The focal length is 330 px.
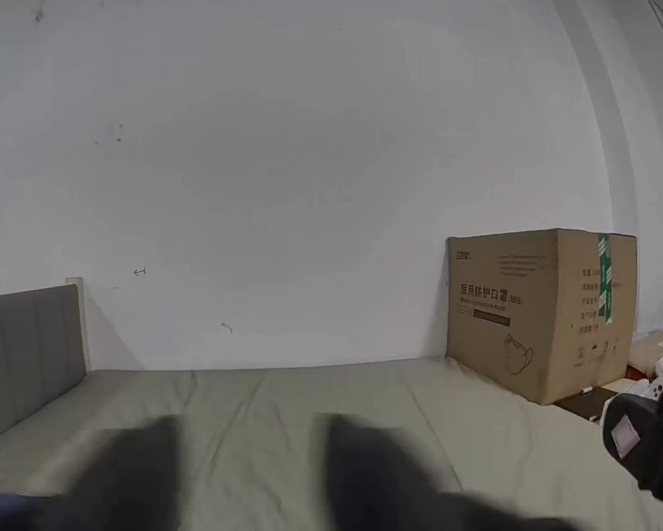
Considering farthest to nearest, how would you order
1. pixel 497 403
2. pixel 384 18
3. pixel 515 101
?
pixel 515 101
pixel 384 18
pixel 497 403

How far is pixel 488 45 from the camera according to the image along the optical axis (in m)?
1.43

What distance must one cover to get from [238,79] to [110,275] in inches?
36.82

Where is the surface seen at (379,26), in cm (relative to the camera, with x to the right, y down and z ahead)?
(28.4, -109.5, 130.3)

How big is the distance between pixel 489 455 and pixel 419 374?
0.55 metres

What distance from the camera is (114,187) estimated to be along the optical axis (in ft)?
3.49

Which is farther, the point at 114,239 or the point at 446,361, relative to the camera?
the point at 446,361

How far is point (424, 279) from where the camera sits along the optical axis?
1.37 meters

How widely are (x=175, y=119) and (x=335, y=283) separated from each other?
89.9cm

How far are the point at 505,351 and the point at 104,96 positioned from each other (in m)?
1.80

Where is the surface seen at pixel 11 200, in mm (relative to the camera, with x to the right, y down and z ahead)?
(-1329, -314, 937)

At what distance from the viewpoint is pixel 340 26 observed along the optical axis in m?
1.26

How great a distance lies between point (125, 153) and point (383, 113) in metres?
1.05

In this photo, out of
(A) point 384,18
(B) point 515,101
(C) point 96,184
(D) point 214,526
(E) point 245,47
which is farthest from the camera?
(B) point 515,101

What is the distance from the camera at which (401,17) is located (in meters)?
1.33

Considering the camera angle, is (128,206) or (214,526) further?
(128,206)

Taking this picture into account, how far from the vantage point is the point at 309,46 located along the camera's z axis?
48.60 inches

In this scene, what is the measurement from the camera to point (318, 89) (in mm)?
1246

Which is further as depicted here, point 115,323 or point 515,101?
point 515,101

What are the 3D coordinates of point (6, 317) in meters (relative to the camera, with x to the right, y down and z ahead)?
(-0.820, 0.129, 0.557)

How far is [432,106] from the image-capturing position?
135.7 centimetres

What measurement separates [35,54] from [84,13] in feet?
1.04

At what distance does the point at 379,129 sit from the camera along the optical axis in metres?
1.31
